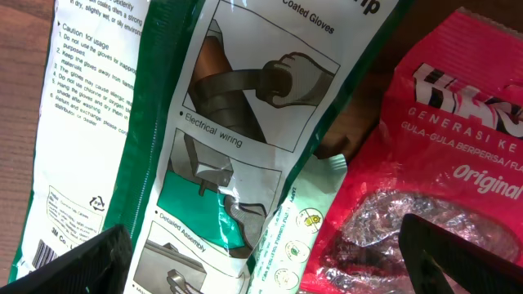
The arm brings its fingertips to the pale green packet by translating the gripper 1 centimetre right, 3 centimetres down and 3 centimetres forward.
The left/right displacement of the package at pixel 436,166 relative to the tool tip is 7 centimetres right.
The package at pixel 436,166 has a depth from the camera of 11 centimetres.
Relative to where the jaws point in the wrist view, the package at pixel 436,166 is 2 centimetres up.
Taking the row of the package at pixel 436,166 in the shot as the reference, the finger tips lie below it.
